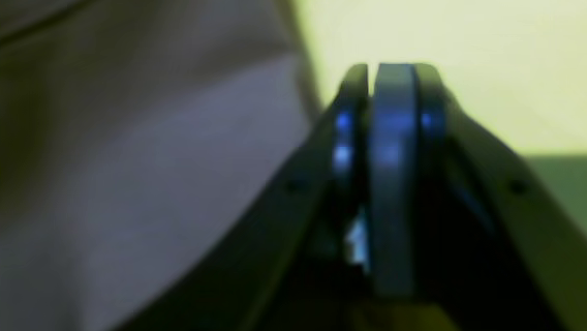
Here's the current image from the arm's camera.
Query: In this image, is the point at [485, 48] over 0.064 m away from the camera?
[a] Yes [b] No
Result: a
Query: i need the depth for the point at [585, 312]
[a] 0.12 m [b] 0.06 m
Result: b
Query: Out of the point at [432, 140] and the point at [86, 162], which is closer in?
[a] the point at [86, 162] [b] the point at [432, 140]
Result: b
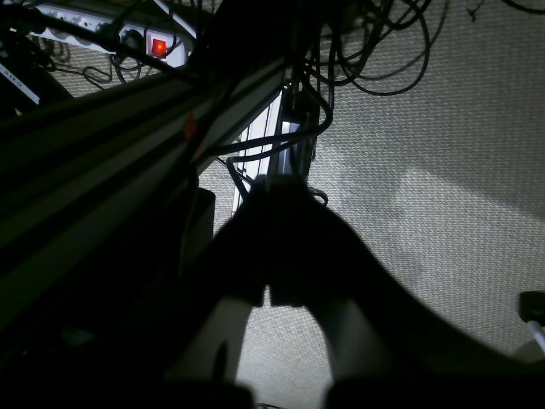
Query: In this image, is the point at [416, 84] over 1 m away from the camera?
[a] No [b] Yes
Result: a
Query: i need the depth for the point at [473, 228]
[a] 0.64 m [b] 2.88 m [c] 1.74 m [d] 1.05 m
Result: a
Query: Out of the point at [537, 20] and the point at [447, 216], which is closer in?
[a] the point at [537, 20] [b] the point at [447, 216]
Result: a
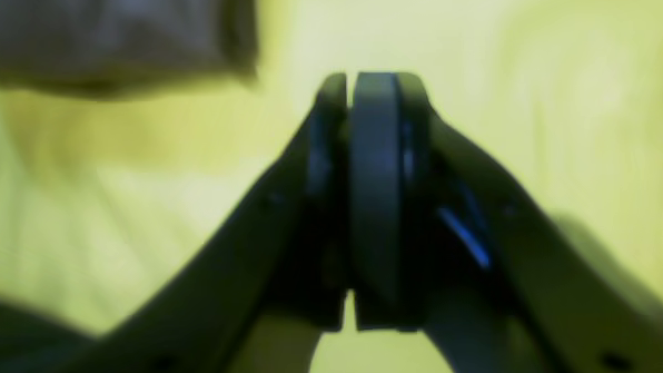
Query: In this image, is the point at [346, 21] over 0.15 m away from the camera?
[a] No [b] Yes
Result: b
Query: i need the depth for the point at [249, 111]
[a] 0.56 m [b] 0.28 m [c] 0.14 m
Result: b
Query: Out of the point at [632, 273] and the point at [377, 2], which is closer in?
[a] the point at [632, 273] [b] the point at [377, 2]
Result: a
